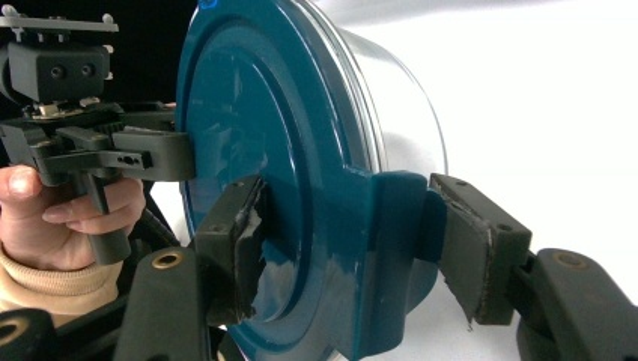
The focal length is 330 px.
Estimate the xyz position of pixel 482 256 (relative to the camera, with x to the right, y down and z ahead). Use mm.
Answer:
(33, 15, 66)

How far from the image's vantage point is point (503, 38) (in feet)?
0.535

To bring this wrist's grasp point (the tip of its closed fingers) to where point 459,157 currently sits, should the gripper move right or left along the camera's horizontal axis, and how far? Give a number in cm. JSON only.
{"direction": "right", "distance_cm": 6.0}

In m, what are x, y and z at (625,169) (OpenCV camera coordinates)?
(0.107, -0.004, 0.113)

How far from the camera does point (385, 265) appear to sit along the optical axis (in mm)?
72

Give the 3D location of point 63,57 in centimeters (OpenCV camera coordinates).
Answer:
(-15.7, -7.5, 20.0)

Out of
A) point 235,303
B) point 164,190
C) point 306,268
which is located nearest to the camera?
point 235,303

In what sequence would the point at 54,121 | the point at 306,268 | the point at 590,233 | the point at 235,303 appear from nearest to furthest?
the point at 235,303
the point at 306,268
the point at 590,233
the point at 54,121

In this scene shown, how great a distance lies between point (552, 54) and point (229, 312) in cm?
16.6

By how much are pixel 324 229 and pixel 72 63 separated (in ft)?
0.717

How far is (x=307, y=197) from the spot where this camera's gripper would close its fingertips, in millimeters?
33

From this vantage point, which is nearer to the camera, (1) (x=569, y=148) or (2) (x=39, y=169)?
(1) (x=569, y=148)

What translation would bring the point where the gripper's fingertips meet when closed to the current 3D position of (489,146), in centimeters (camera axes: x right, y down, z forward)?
(7.0, -2.2, 3.7)

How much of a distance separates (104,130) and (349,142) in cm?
18.9

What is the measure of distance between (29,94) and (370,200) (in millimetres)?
228

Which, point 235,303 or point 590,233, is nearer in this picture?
point 235,303

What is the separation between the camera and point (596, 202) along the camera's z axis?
4.55 inches

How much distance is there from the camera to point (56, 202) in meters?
0.209

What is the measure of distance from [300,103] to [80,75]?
0.207 m

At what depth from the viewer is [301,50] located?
75 millimetres

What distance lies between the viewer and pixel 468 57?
0.571 ft

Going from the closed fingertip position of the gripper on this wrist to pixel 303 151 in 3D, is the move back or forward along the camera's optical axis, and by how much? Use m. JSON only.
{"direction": "back", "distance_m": 0.031}

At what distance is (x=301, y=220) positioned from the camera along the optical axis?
3.25 inches

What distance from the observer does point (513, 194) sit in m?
0.136

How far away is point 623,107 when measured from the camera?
0.391 ft

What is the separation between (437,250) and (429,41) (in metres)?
0.158

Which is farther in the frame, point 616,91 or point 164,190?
point 164,190
